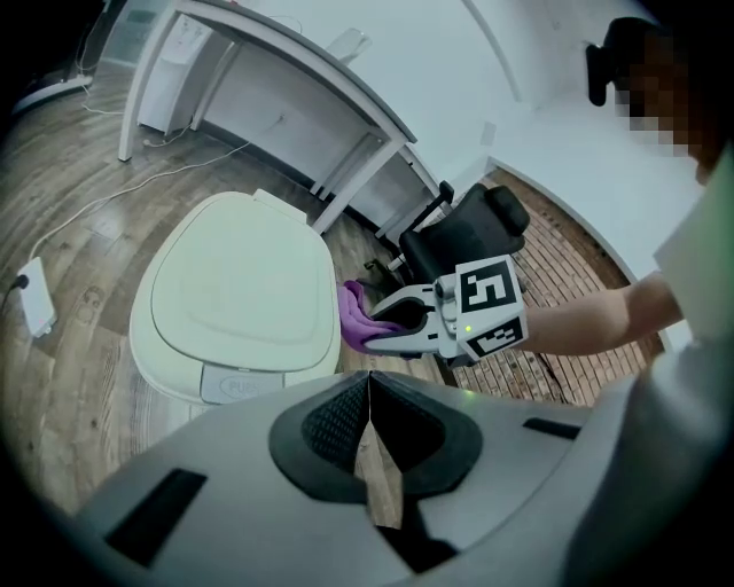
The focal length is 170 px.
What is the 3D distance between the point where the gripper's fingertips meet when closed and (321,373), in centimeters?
7.9

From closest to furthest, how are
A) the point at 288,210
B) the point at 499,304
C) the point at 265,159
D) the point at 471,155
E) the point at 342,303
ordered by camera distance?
the point at 499,304 → the point at 342,303 → the point at 288,210 → the point at 265,159 → the point at 471,155

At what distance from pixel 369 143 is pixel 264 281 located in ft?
4.759

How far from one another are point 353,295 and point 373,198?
1.564m

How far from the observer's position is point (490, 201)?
914 mm

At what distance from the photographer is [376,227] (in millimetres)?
1812

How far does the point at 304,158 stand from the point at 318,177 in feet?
0.616

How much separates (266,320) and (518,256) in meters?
1.469

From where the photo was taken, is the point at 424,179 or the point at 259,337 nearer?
the point at 259,337

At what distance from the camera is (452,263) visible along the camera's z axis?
1.040m

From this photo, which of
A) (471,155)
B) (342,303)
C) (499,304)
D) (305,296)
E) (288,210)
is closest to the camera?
(499,304)

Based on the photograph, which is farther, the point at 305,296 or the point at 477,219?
the point at 477,219

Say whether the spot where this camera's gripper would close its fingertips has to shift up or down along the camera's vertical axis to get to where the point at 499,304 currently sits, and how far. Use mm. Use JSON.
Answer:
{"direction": "up", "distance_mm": 38}

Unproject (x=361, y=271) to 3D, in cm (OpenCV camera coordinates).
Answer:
(-4.1, -11.0, 119.6)

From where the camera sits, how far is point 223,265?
138mm

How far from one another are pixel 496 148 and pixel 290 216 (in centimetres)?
199.9

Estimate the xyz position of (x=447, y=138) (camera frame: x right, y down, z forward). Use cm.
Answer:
(67.4, -125.7, 112.2)

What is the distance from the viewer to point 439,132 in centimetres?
108.9

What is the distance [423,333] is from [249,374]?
6.94 inches

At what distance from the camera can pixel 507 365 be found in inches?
34.60

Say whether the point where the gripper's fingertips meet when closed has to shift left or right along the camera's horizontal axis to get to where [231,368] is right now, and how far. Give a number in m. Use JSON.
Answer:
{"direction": "left", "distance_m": 0.110}

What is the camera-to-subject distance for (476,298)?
14.8cm

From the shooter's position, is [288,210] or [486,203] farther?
[486,203]

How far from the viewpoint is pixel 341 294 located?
0.244 meters

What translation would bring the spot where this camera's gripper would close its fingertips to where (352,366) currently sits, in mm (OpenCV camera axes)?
(-70, 275, 570)

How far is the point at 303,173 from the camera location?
4.041 feet

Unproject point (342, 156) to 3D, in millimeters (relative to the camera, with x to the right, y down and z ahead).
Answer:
(-202, -1041, 1190)
